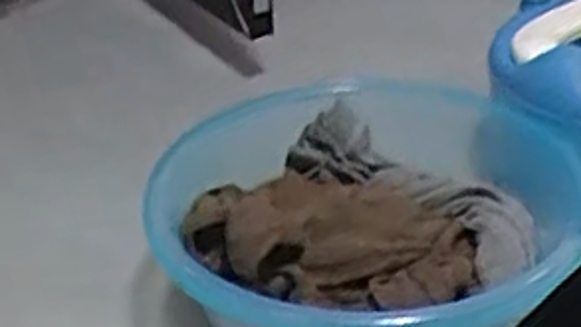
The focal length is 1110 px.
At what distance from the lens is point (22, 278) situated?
3.511 feet

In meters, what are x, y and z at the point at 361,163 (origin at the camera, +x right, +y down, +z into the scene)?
(0.067, 0.000, 1.051)

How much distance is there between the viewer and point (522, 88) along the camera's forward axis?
3.360ft

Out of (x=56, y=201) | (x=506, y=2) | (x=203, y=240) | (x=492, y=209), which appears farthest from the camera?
(x=506, y=2)

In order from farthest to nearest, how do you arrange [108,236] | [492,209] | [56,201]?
[56,201] > [108,236] > [492,209]

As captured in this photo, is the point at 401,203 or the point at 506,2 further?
the point at 506,2

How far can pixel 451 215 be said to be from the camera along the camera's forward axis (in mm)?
1015

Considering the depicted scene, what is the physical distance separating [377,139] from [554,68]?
0.18 meters

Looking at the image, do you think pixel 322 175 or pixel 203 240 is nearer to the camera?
pixel 203 240

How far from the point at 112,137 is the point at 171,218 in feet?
1.30

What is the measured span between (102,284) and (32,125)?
331mm

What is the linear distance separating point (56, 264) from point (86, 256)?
1.16 inches

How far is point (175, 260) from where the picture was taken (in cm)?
88.6

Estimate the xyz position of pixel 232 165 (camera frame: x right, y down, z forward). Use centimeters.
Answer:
(-5.3, 0.2, 101.5)

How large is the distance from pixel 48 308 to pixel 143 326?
3.86 inches

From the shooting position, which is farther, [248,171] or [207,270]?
[248,171]

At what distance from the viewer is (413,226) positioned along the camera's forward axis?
101.4 cm

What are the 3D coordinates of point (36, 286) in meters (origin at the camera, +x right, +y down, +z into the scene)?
(-0.240, 0.116, 1.055)

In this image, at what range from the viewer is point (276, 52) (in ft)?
5.16

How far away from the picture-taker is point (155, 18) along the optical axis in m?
1.61

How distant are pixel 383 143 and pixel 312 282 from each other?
18.5 cm

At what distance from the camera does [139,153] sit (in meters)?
1.33

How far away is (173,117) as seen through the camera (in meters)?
1.38
